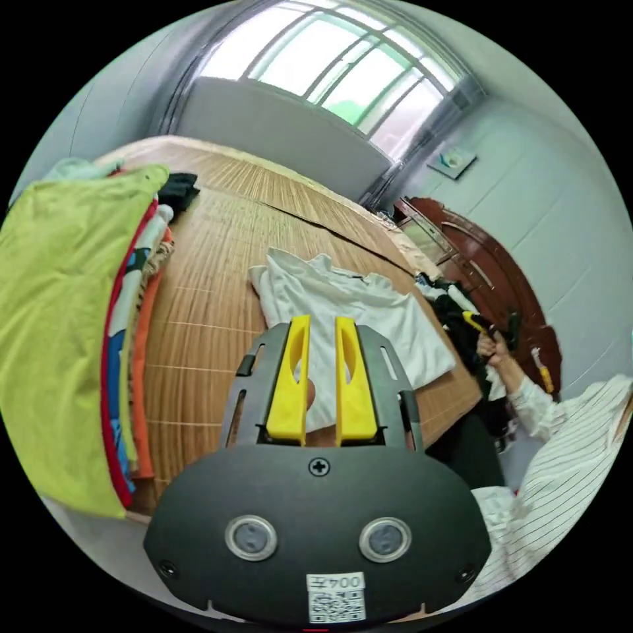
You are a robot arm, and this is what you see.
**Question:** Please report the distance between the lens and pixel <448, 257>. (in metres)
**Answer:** ~1.79 m

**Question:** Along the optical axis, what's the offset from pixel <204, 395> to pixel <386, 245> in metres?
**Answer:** ~1.19 m

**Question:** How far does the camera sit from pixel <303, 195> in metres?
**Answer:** ~1.15 m

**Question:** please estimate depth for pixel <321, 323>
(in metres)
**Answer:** ~0.50 m

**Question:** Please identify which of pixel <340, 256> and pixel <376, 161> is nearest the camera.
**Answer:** Pixel <340, 256>

